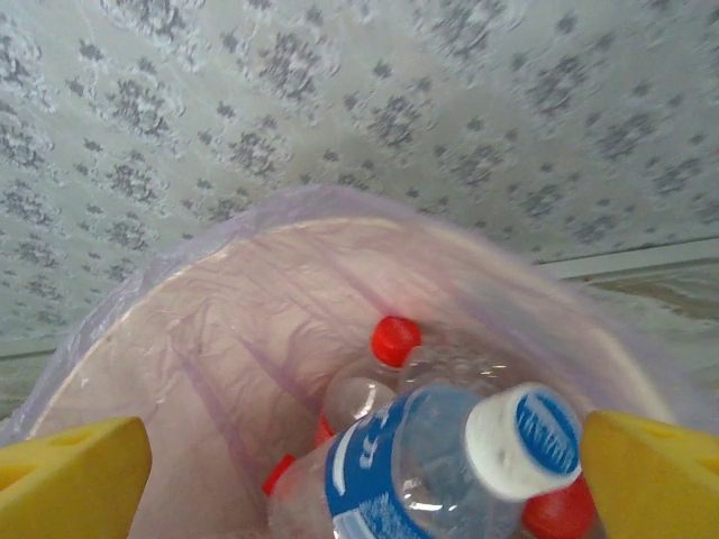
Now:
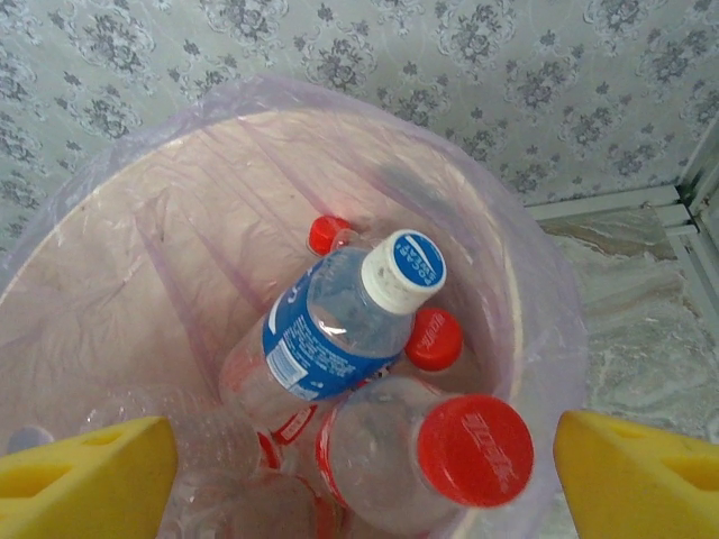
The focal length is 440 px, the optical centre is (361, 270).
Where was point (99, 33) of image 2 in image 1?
[122, 99]
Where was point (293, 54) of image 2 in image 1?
[342, 113]
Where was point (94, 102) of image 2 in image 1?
[117, 167]
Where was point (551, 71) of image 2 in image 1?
[639, 122]
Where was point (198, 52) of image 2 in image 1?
[233, 114]
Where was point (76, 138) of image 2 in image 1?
[98, 202]
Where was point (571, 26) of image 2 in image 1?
[671, 75]
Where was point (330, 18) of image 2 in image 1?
[388, 75]
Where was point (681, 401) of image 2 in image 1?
out of view
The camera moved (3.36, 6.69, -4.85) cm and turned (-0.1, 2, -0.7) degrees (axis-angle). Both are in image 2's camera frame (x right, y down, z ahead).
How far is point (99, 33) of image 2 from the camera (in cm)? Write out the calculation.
Same point in image 1: (122, 99)
Lens distortion: small
Without the rotation = (122, 99) rotated by (0.1, -2, 0.7) degrees = (104, 92)
Shift in y = 92 - 33 = 59 px
Pixels from centre = 92 - 270 = -178 px
Depth = (focal length * move down - pixels from centre * move ahead) / shift = (440 * 6.69 - (-178) * (-4.85)) / 59 = (2943.6 - 863.3) / 59 = 2080.3 / 59 = 35.3 cm
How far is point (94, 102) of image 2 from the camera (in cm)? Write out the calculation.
Same point in image 1: (117, 167)
Lens distortion: small
Without the rotation = (117, 167) rotated by (0.1, -2, 0.7) degrees = (98, 161)
Shift in y = 161 - 102 = 59 px
Pixels from centre = 161 - 270 = -109 px
Depth = (focal length * move down - pixels from centre * move ahead) / shift = (440 * 6.69 - (-109) * (-4.85)) / 59 = (2943.6 - 528.65) / 59 = 2414.95 / 59 = 40.9 cm
